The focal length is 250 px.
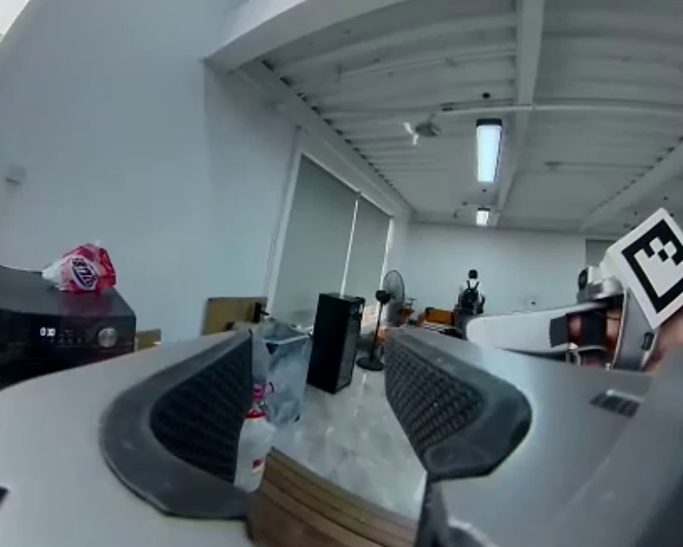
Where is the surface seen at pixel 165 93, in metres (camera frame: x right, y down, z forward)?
(-1.126, -1.095, 1.107)

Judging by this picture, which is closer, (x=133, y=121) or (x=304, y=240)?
(x=133, y=121)

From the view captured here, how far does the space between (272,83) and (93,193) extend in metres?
1.641

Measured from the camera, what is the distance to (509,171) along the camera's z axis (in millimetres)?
2470

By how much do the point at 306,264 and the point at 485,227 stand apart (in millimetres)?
4192

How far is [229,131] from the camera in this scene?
1605 mm

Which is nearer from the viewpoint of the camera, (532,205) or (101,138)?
(101,138)

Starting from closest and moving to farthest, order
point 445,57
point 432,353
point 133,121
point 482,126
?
point 432,353
point 133,121
point 445,57
point 482,126

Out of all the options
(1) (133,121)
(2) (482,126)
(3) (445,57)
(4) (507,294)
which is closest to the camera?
(1) (133,121)

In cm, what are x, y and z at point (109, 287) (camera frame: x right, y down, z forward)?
(-100.5, 11.8, 87.9)

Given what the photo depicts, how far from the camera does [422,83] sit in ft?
5.260

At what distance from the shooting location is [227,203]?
1.767 metres

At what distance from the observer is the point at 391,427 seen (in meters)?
2.327

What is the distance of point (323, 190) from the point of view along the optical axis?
3068 millimetres

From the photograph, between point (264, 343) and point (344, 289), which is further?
point (344, 289)

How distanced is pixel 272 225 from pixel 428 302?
4.395 m

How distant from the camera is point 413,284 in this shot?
5722mm

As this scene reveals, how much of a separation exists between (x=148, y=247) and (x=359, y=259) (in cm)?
338.9

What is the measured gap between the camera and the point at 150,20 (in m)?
0.806

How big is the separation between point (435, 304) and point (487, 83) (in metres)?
4.751

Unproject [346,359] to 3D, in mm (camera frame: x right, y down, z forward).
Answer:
(61, 961, 2842)

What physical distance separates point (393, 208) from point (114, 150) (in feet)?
15.334

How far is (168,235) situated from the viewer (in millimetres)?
1425
